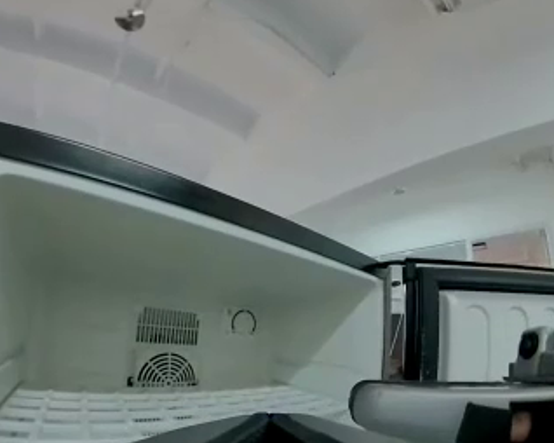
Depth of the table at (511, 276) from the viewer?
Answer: I can't see the table here.
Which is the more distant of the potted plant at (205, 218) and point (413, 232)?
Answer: I can't see the potted plant here.
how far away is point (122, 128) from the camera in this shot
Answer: 3.20 metres
